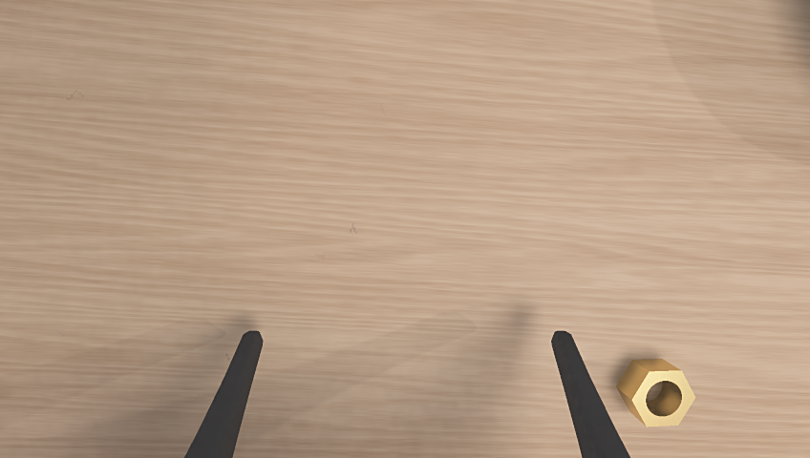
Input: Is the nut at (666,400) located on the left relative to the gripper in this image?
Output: No
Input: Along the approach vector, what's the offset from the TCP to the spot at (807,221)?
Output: 0.038 m
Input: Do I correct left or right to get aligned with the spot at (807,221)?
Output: Right
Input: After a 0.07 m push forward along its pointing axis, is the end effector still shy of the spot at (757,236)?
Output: No
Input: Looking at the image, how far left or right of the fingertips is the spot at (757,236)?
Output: 0.123 m right
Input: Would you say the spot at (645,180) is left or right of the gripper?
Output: Right
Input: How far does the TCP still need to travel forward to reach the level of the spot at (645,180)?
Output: 0.043 m
